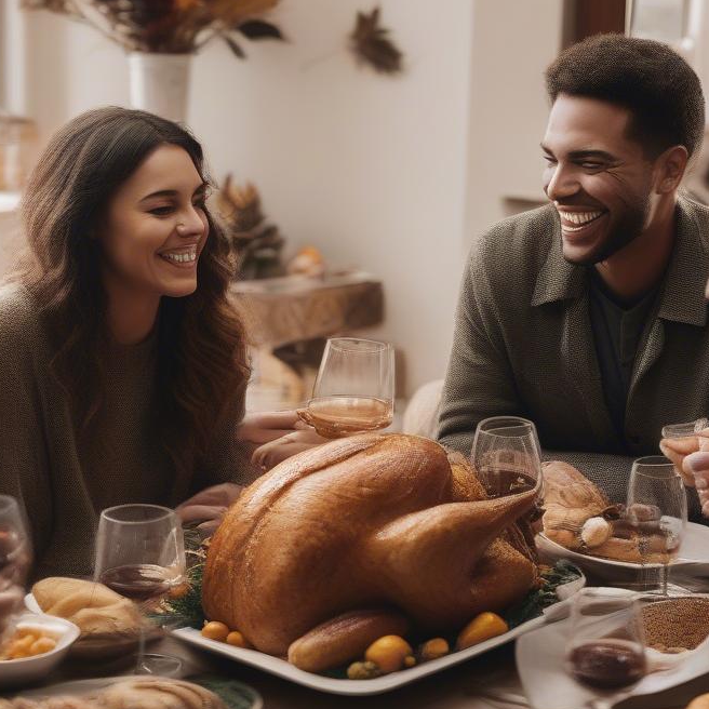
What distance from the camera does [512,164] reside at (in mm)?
4262

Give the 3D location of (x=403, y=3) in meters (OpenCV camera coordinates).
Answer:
(0.15, -1.06, 4.41)

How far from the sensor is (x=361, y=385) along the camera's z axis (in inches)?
74.5

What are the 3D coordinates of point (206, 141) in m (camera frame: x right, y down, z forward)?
(-0.49, -0.71, 4.88)

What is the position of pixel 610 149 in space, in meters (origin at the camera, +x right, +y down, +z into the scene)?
(0.44, -0.36, 2.52)

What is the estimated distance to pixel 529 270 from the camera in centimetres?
267

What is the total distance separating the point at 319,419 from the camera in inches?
75.3

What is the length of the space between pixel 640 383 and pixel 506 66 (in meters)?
1.94

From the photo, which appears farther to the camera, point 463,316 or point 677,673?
point 463,316

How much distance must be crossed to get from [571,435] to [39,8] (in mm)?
2538

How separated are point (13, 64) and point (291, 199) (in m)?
0.99

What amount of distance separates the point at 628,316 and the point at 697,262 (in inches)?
6.0

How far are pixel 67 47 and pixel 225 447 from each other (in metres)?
2.84

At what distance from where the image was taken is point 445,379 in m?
2.67

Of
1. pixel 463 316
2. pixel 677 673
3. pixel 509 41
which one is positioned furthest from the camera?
pixel 509 41

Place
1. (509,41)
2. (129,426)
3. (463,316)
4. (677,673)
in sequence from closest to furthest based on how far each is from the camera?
(677,673), (129,426), (463,316), (509,41)

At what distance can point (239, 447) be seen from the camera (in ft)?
7.69

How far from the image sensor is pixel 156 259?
2155 millimetres

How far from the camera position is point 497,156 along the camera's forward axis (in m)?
4.28

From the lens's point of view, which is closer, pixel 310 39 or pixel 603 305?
pixel 603 305

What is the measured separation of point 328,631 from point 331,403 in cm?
46

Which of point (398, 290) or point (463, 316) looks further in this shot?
point (398, 290)

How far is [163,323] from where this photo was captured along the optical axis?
2.32m
